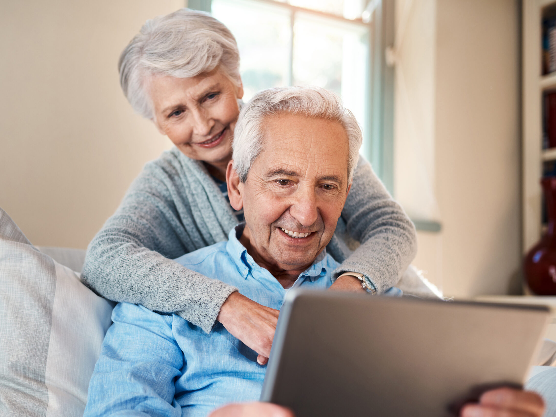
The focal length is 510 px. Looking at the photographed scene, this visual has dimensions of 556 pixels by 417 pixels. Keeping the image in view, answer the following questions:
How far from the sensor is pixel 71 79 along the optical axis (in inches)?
81.1

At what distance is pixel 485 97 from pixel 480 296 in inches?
45.6

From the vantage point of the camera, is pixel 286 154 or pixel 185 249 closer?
pixel 286 154

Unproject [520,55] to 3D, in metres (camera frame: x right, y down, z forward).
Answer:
(1.49, -0.94, 3.18)

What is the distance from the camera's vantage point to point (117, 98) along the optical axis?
2160 mm

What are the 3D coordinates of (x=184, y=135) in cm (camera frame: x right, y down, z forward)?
(-27, -21, 146)

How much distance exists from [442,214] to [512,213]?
21.4 inches

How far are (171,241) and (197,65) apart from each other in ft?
1.66

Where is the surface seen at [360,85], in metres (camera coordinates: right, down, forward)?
(0.48, -0.71, 2.98)

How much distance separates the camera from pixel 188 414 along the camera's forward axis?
1006mm

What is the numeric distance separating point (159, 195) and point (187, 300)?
0.53 metres

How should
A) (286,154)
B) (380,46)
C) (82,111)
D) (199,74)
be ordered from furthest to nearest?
(380,46) > (82,111) > (199,74) > (286,154)

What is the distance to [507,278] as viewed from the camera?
10.1 feet

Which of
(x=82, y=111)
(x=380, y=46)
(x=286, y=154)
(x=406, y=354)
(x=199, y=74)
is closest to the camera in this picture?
(x=406, y=354)

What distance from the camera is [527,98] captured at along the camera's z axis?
10.00ft

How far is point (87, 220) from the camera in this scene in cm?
206

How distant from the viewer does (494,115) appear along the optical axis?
307 cm

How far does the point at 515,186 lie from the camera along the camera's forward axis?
10.2 ft

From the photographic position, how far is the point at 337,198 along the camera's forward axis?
45.3 inches

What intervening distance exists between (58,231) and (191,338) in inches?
46.9

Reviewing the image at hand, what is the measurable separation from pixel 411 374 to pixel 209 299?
0.51m

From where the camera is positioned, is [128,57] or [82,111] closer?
[128,57]

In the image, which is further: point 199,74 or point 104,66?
point 104,66
